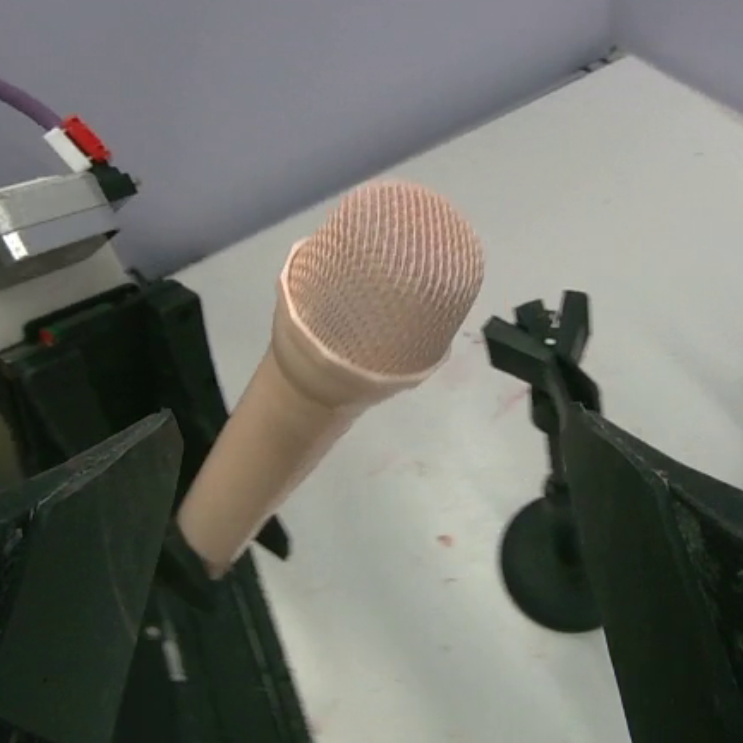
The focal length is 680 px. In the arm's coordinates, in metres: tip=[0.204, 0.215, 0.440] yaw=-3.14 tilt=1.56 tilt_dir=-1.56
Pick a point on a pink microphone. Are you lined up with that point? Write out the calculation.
Pink microphone: at (378, 292)
Spot straight below the gripper: (531, 735)
Offset right in the picture ~ 0.004 m
Offset up in the picture ~ 0.027 m
Picture right, in the arm's axes = (cos(yaw), sin(yaw)) = (cos(-3.14), sin(-3.14)) = (-1.000, -0.002)
Picture up, in the arm's axes = (-sin(yaw), cos(yaw)) = (0.002, -1.000)
Move = offset right * picture right + offset up * picture up = 0.004 * (-1.000, -0.002) + 0.027 * (0.002, -1.000) = (-0.004, -0.027) m
Goal = tip + move = (0.204, 0.215) + (-0.004, -0.027) = (0.200, 0.188) m
Length of the move = sqrt((-0.004)**2 + (-0.027)**2) = 0.027 m
Lined up (within 0.02 m)? 0.027 >= 0.02, so no
